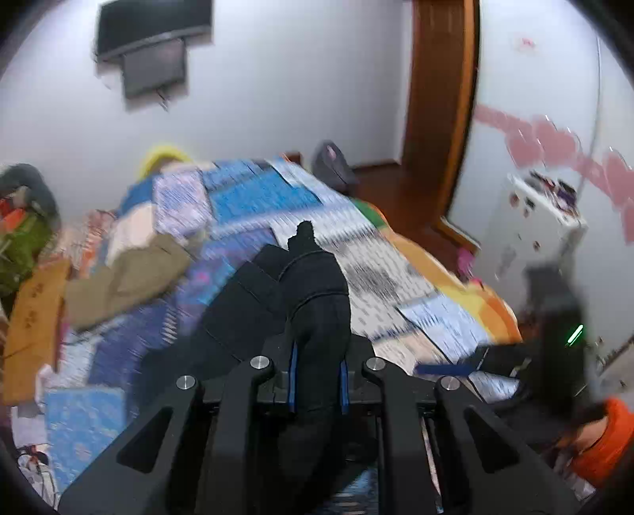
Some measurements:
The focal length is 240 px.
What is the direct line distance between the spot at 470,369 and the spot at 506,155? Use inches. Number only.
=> 48.8
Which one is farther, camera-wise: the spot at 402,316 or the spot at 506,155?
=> spot at 506,155
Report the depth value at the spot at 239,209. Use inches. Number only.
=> 21.7
